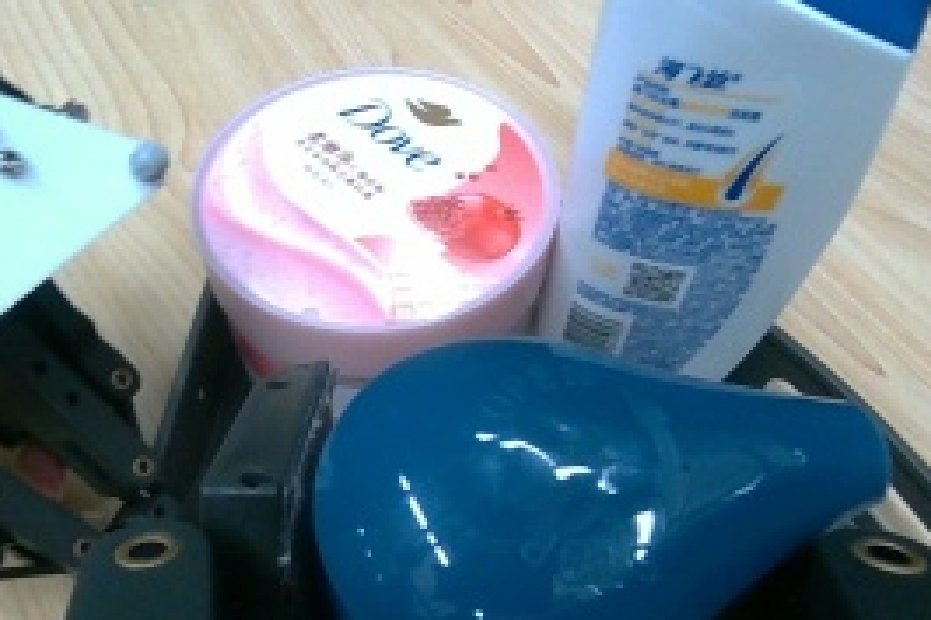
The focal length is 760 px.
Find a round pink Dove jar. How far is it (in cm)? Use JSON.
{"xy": [383, 197], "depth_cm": 19.5}
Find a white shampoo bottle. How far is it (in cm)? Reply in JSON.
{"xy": [729, 166], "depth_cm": 14.7}
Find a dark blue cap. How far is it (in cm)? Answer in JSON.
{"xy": [565, 513], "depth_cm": 6.5}
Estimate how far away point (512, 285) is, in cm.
18.0
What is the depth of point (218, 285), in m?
0.187
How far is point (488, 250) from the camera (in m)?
0.185
